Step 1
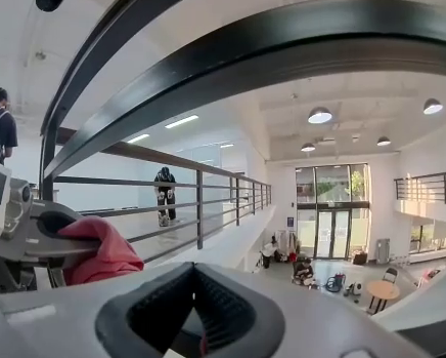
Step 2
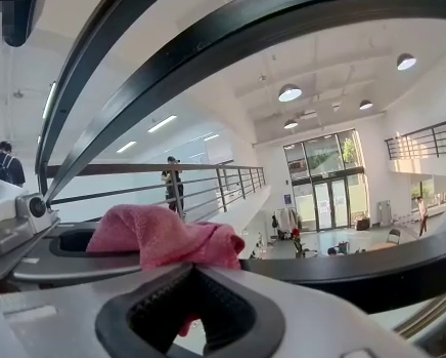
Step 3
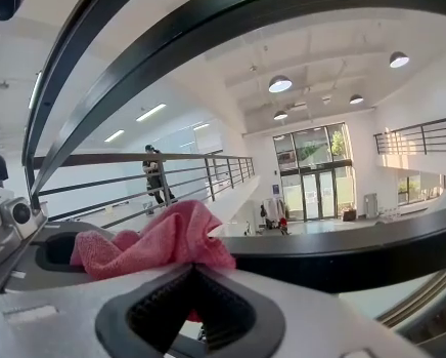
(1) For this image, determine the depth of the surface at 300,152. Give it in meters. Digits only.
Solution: 6.9
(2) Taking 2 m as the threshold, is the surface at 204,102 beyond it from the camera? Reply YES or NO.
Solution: YES
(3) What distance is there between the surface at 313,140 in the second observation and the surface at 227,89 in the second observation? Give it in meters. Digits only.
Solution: 4.7
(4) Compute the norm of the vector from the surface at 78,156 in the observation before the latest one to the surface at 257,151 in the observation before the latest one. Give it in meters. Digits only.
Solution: 7.5
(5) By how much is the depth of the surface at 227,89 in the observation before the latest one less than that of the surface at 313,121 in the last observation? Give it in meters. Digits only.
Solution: 2.0
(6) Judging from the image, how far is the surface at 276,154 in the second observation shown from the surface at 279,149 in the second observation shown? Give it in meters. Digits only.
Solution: 0.3
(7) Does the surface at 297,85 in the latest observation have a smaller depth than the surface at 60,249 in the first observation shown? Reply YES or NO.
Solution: NO
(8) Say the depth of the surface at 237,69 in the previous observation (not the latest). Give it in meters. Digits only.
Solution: 3.7
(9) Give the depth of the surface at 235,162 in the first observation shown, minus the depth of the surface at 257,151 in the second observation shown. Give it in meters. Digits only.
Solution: -2.4
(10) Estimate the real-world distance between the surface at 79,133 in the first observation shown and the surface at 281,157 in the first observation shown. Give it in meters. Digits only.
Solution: 7.1
